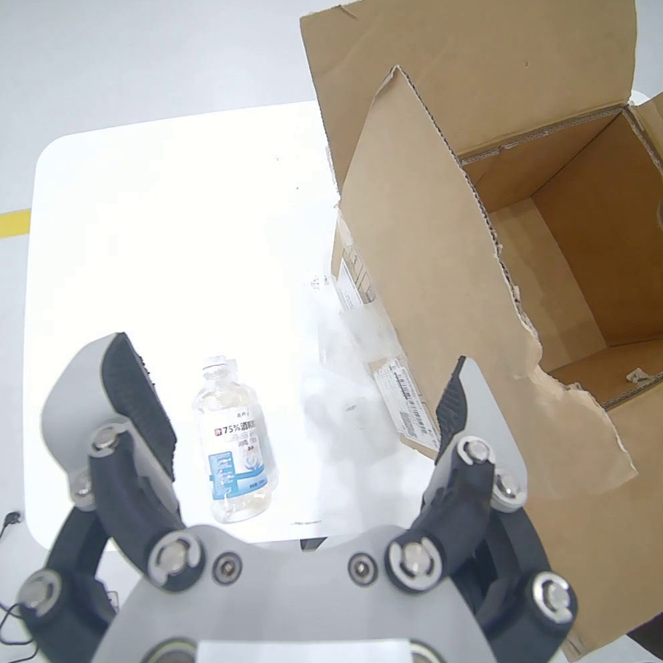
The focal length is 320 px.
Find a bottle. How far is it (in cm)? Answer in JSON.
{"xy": [222, 408], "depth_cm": 34.6}
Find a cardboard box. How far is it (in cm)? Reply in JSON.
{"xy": [539, 227], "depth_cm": 42.5}
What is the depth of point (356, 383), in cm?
40.5
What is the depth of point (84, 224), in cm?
44.9
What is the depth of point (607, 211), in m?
0.337
